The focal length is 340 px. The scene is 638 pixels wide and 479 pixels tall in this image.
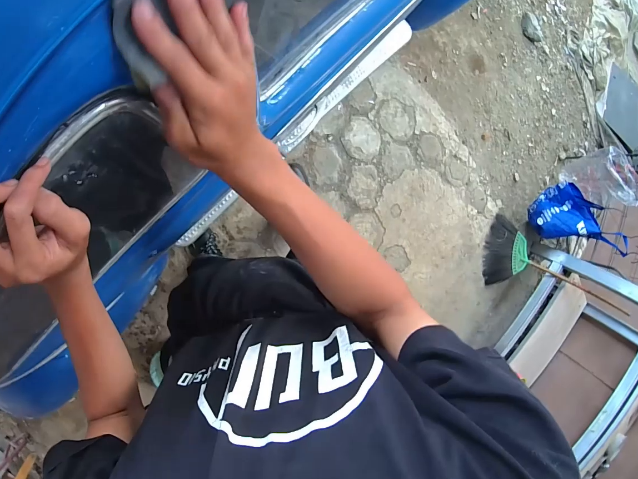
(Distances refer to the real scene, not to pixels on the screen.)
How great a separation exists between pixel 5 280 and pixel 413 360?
31.3 cm

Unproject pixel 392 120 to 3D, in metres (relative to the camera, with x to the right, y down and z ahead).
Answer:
(0.340, -0.519, 1.433)

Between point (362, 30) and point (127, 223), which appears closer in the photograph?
point (127, 223)

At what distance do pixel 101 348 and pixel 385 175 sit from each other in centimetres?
137.2

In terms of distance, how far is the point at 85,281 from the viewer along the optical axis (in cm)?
23.5

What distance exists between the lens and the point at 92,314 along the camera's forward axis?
0.807ft

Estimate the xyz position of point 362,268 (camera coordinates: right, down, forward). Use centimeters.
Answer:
(4.2, 2.8, 33.2)

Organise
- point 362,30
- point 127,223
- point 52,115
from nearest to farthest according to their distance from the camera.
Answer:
point 52,115 < point 127,223 < point 362,30

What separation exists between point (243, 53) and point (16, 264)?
211 mm

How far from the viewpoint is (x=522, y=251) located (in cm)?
162.6

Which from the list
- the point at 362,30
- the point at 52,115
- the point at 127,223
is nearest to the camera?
the point at 52,115

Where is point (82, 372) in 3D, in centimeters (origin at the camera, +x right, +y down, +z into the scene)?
(-23.9, 14.2, 27.2)

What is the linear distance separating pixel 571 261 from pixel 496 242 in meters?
0.49

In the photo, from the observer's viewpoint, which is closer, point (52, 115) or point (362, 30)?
point (52, 115)

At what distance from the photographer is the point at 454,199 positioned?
1606mm

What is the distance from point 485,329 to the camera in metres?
1.75

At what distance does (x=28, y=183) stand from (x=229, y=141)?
14.3 cm

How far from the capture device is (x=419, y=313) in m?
0.34

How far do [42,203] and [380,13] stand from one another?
640 millimetres

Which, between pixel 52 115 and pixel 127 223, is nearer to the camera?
pixel 52 115

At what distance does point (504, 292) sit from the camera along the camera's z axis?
1725 millimetres

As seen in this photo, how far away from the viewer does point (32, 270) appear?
154mm

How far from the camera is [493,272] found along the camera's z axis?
5.565ft
